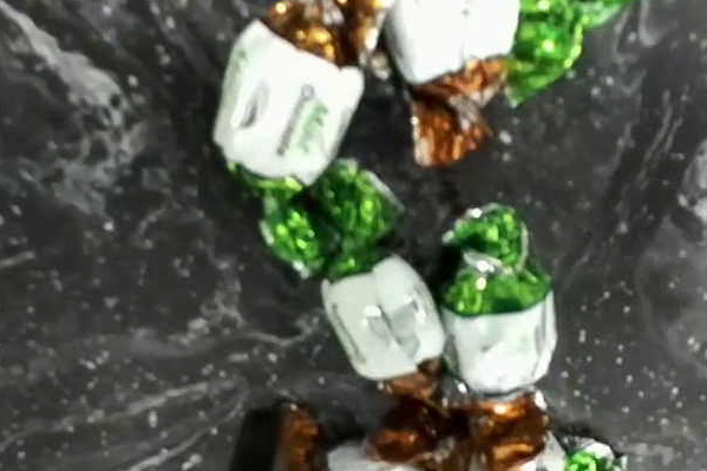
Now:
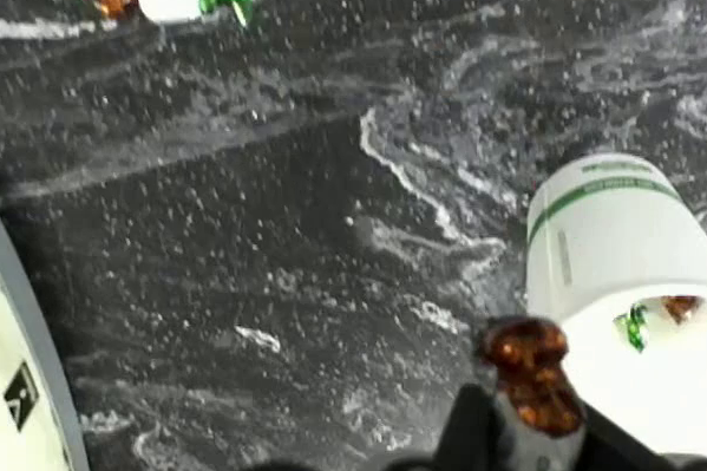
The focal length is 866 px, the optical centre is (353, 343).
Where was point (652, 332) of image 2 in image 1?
out of view
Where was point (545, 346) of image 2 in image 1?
moved
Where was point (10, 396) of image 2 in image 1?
out of view
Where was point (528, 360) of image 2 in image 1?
moved
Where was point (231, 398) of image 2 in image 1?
out of view
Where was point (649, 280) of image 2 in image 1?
out of view
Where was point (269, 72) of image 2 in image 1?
out of view
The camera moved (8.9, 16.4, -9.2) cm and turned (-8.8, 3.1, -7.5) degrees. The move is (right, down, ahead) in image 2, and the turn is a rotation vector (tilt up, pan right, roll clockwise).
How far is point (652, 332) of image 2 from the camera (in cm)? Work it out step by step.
Match in image 1: out of view, so can't triangulate
Depth ≈ 35.0 cm
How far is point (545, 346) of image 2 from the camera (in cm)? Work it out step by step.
Match in image 1: it moved, so can't triangulate
Depth ≈ 15.8 cm
